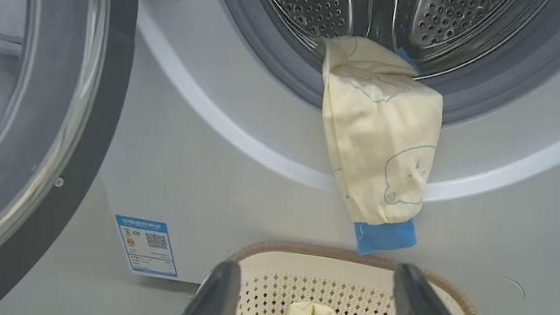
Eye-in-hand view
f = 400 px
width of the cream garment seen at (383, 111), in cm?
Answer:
approx. 11 centimetres
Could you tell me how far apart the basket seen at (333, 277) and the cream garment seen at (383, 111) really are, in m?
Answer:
approx. 0.22 metres
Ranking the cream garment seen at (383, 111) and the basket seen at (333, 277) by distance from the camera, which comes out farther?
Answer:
the basket
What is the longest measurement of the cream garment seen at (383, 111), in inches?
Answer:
approx. 7 inches
